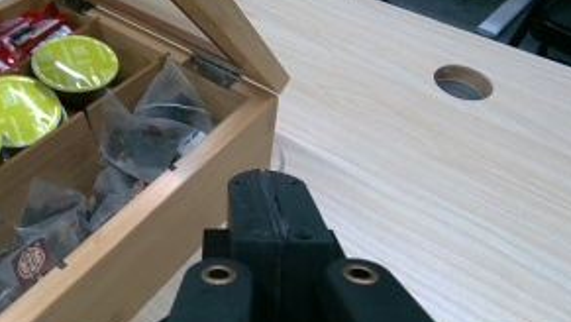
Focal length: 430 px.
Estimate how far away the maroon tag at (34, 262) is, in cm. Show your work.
True span ≈ 1.9 cm
Endpoints: (15, 272), (50, 255)
Span in the image = √((50 - 15)² + (272 - 255)²) = 39 px
Depth = focal length · true span / span in the image = 430 · 1.9 / 39 = 20.9 cm
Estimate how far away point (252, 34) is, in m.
0.205
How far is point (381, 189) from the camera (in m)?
0.304
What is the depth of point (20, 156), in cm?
22.3
